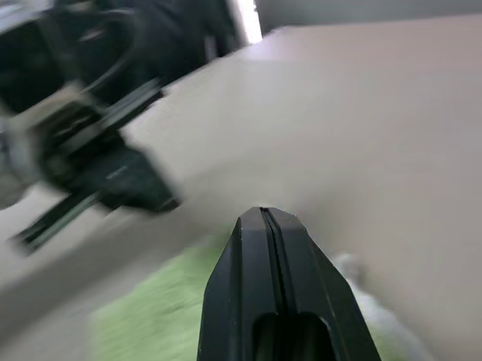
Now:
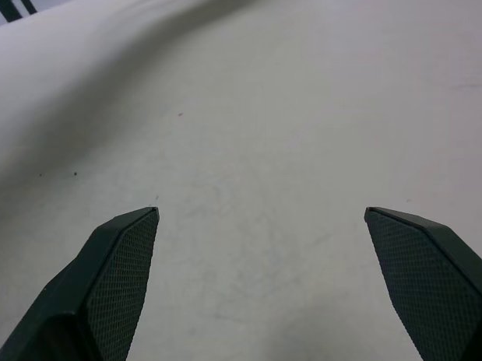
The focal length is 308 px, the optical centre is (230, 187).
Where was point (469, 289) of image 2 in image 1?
on the gripper
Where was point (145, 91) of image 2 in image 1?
[119, 221]
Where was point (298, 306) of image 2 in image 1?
out of view
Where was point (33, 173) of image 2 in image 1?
[11, 327]
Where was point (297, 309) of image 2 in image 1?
out of view
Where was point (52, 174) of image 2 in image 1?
[30, 325]
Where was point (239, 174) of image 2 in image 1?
hidden
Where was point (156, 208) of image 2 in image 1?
on the gripper
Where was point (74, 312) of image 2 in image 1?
on the gripper
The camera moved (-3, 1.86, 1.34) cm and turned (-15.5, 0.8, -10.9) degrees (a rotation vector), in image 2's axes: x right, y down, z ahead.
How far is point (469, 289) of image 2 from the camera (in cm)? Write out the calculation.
Same point in image 1: it moves with the camera, so can't triangulate
Depth by eye ≈ 5.9 cm
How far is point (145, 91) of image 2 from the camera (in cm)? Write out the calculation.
Same point in image 1: (119, 221)
Lens distortion: small
With the camera's turn undone = (119, 221) rotated by (15.5, -0.8, 10.9) degrees = (116, 115)
Shift in x = 116 − 145 = -29 px
Pixels from centre = 116 − 230 = -114 px
Depth = (focal length × move right − pixels from centre × move ahead) ÷ shift = (308 × (-3) − (-114) × 1.34) ÷ (-29) = (-924 − (-152.76)) ÷ (-29) = -771.24 ÷ (-29) = 26.6 cm
